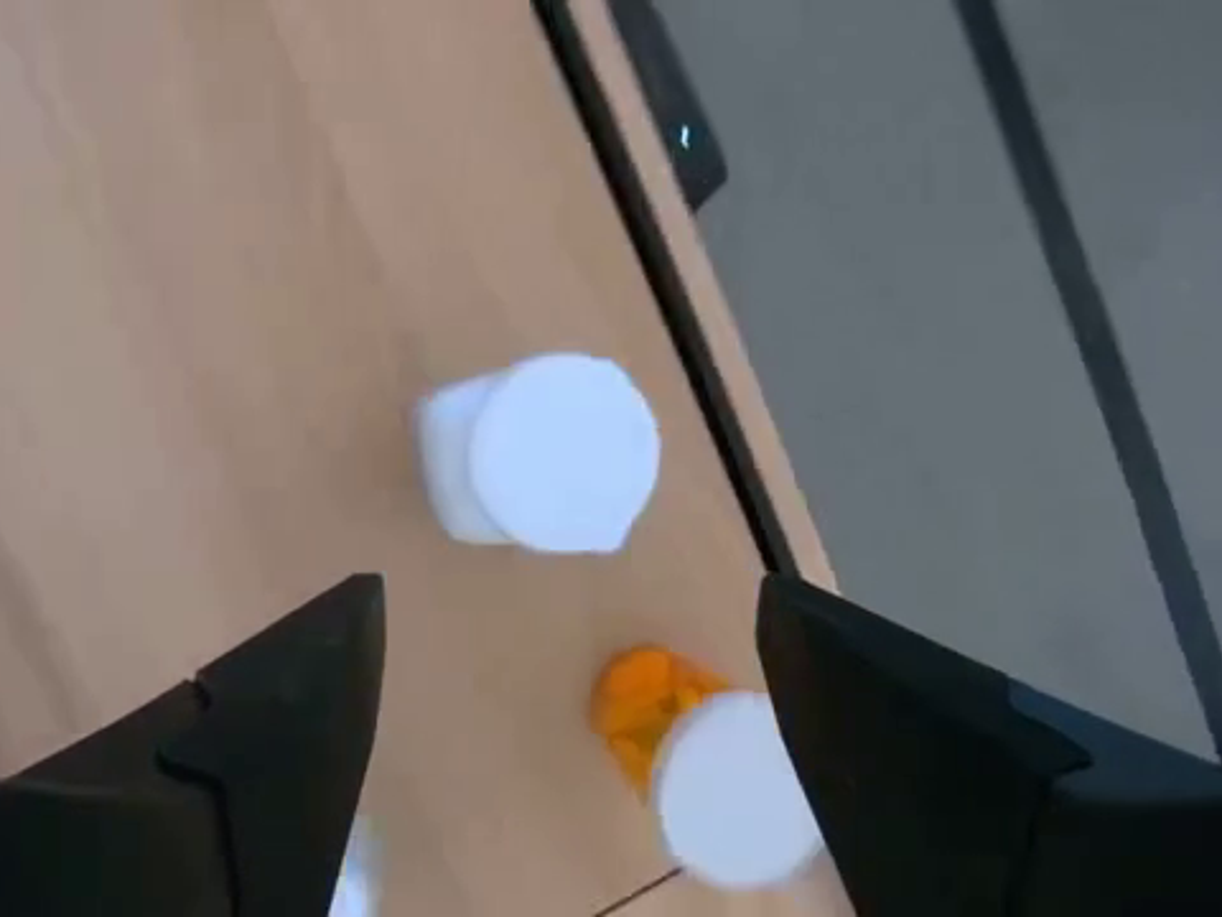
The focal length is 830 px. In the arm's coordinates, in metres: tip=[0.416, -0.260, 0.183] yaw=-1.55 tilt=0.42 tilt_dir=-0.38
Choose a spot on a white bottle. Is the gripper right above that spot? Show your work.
White bottle: pixel (548, 457)
Going straight down, the gripper lands at: (477, 551)
Error right in the picture ≈ 0.006 m
Error up in the picture ≈ 0.022 m
Picture right, in the arm's axes = (cos(yaw), sin(yaw)) = (cos(-1.55), sin(-1.55)) = (0.021, -1.000)
Picture up, in the arm's axes = (-sin(yaw), cos(yaw)) = (1.000, 0.021)
Move = error right × picture right + error up × picture up = 0.006 × (0.021, -1.000) + 0.022 × (1.000, 0.021) = (0.022, -0.006) m
Goal = tip + move = (0.416, -0.260) + (0.022, -0.006) = (0.438, -0.266) m
Distance to move = √(0.022² + (-0.006)²) = 0.023 m
Lined up (within 0.02 m)? 0.023 ≥ 0.02, so no
